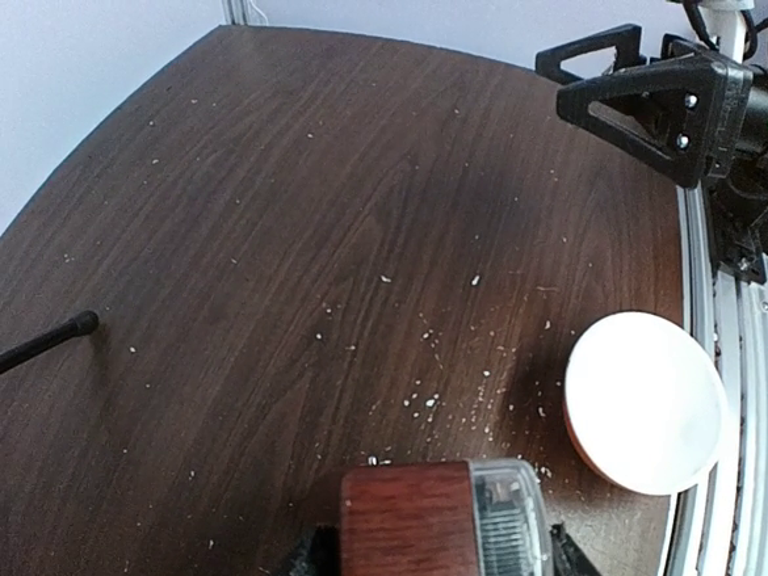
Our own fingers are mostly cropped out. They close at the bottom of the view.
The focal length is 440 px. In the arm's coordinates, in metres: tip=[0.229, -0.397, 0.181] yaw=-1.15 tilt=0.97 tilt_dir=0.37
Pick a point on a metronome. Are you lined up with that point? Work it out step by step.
Metronome: pixel (440, 538)
Spot straight below the gripper: (436, 553)
Offset right in the image ≈ -0.001 m
Offset up in the image ≈ 0.002 m
Image right, in the arm's axes = (cos(yaw), sin(yaw)) = (cos(-1.15), sin(-1.15)) = (0.408, -0.913)
Image up, in the arm's axes = (-sin(yaw), cos(yaw)) = (0.913, 0.408)
Move = offset right × image right + offset up × image up = -0.001 × (0.408, -0.913) + 0.002 × (0.913, 0.408) = (0.001, 0.002) m
Target = tip + move = (0.229, -0.397) + (0.001, 0.002) = (0.230, -0.395) m
Distance to move = √(0.001² + 0.002²) = 0.002 m
Lined up (within 0.02 m)? 0.002 < 0.02, so yes
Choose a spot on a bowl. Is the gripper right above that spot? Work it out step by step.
Bowl: pixel (647, 400)
Spot straight below the gripper: (436, 553)
Offset right in the image ≈ 0.157 m
Offset up in the image ≈ 0.095 m
Image right, in the arm's axes = (cos(yaw), sin(yaw)) = (cos(-1.15), sin(-1.15)) = (0.408, -0.913)
Image up, in the arm's axes = (-sin(yaw), cos(yaw)) = (0.913, 0.408)
Move = offset right × image right + offset up × image up = 0.157 × (0.408, -0.913) + 0.095 × (0.913, 0.408) = (0.151, -0.105) m
Target = tip + move = (0.229, -0.397) + (0.151, -0.105) = (0.380, -0.502) m
Distance to move = √(0.151² + (-0.105)²) = 0.184 m
Lined up (within 0.02 m)? 0.184 ≥ 0.02, so no
